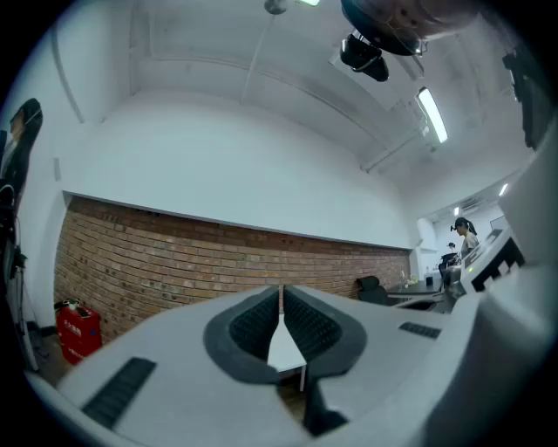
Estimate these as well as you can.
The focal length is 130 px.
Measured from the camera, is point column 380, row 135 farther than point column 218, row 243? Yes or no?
yes
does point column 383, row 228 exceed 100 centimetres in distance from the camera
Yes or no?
yes
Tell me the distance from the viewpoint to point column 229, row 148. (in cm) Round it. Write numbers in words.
one hundred three centimetres
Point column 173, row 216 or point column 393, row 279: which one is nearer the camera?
point column 173, row 216
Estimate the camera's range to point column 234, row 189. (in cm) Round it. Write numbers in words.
ninety-four centimetres
